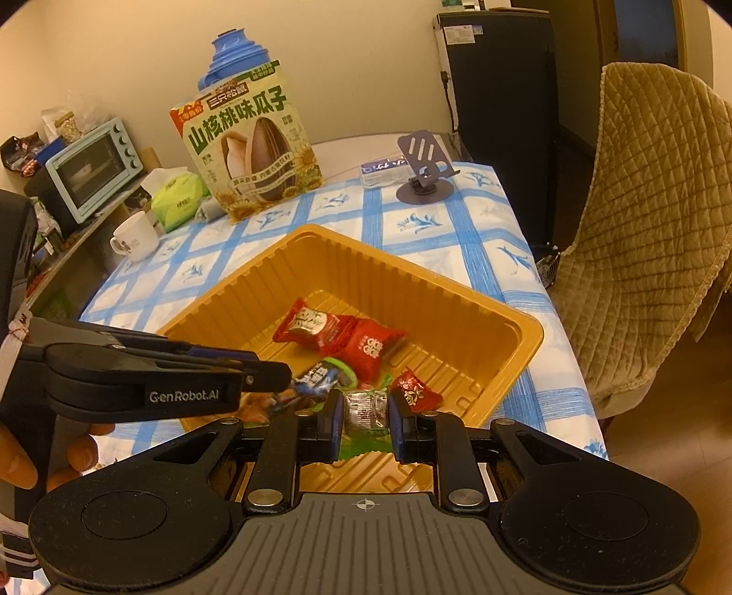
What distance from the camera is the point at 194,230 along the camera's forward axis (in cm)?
60.7

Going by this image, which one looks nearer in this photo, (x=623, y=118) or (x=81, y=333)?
(x=81, y=333)

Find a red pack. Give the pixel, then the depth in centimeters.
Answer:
(373,348), 27.6 centimeters

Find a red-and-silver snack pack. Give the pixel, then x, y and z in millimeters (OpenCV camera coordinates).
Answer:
(307, 322), at (-51, 5, 303)

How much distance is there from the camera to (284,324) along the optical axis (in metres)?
0.32

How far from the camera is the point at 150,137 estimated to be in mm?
1107

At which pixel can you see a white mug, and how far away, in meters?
[135,240], 0.565 meters

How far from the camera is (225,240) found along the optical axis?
540 millimetres

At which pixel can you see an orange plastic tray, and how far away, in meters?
[458, 293], 0.236 meters

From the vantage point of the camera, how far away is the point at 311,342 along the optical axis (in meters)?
0.30

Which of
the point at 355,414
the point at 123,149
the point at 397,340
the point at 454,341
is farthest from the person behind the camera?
the point at 123,149

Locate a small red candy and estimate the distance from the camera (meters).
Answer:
(417, 389), 0.243 meters

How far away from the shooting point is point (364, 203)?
50.3 cm

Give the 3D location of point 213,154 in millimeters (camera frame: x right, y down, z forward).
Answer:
(-245, -265, 477)

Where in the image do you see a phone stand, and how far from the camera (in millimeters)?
(426, 174), 441 millimeters

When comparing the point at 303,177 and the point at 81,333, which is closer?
the point at 81,333

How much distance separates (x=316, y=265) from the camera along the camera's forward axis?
0.36 m

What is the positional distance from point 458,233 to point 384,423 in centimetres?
31.5

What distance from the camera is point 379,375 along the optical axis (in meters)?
0.28

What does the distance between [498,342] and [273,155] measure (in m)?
0.48

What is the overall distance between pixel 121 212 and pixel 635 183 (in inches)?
61.90

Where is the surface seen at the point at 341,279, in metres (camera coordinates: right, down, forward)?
(-0.023, -0.037, 0.344)

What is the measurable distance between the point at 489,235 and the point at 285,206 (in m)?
0.36
